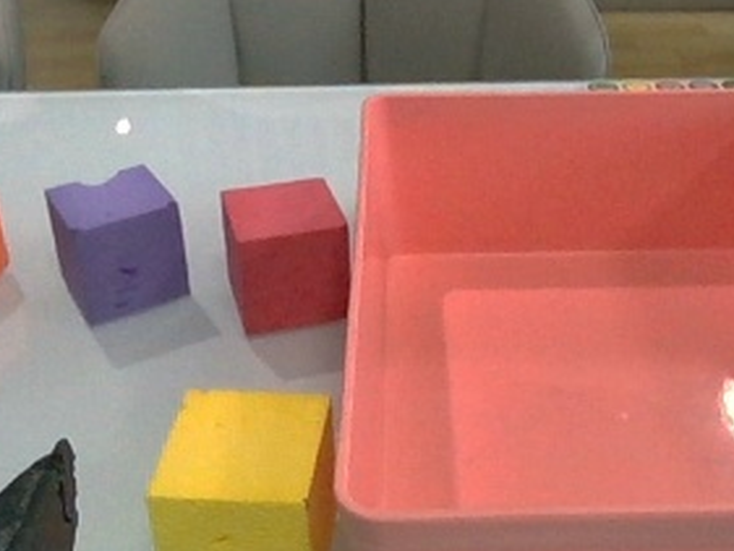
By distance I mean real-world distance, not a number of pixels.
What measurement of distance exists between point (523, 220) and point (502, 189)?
2.5cm

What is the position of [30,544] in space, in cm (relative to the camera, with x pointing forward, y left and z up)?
(8.9, 2.8, -2.3)

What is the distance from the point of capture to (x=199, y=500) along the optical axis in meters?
0.38

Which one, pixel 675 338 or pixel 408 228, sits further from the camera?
pixel 408 228

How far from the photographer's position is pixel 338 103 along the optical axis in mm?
845

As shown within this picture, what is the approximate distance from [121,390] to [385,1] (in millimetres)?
623

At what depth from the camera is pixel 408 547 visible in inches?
12.61

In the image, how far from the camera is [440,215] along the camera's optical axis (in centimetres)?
62.7

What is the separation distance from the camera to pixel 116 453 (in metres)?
0.50

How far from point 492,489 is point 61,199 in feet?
0.94

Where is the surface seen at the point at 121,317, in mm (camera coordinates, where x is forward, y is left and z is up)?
(592, 139, -23)

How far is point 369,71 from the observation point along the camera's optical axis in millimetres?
1073

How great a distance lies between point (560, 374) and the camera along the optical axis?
21.15 inches

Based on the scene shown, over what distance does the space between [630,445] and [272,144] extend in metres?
0.39

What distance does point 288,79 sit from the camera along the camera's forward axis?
106.6 cm

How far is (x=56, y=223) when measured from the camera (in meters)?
0.58

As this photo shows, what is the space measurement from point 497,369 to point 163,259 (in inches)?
7.71

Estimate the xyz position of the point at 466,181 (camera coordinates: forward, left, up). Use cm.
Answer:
(61.5, -5.9, 5.6)

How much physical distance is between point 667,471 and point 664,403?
0.156 ft
